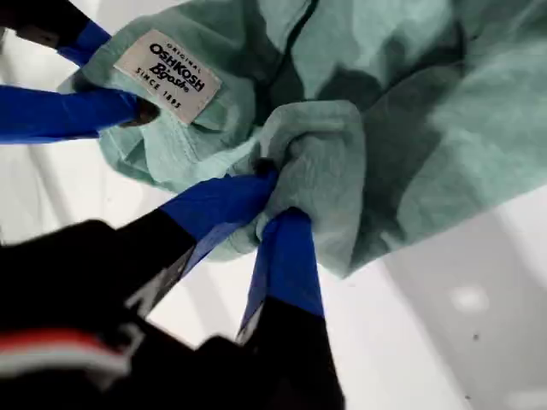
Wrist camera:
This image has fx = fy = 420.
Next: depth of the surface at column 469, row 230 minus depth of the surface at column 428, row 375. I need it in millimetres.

-26 millimeters

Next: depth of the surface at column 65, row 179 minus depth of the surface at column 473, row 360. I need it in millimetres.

178 millimeters

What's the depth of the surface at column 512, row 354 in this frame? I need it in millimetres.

157 millimeters

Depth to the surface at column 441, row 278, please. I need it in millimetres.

167 millimeters

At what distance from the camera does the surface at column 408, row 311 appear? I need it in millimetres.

179 millimeters

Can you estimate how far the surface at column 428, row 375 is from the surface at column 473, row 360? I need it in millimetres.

22 millimeters

